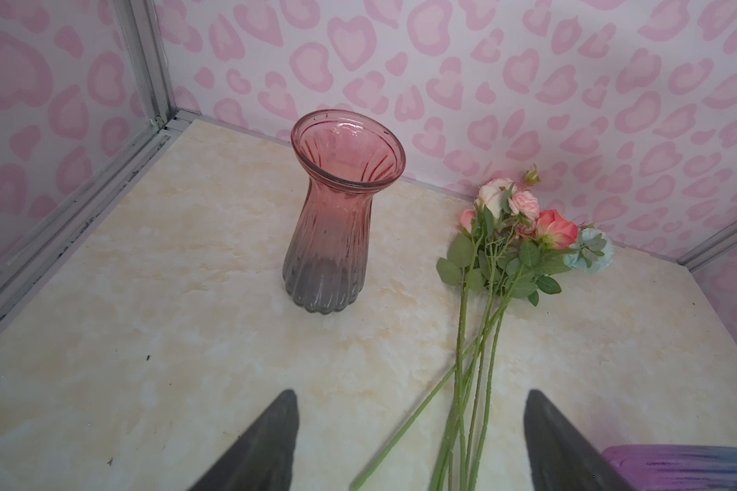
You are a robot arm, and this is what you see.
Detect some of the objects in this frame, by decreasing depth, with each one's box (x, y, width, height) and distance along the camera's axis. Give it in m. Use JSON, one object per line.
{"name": "light blue flower", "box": [563, 228, 51, 46], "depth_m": 0.582}
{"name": "pink rose", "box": [509, 190, 31, 32], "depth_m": 0.526}
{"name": "pink rose", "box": [535, 210, 44, 40], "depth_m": 0.514}
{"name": "pink glass vase", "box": [283, 110, 122, 204], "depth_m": 0.353}

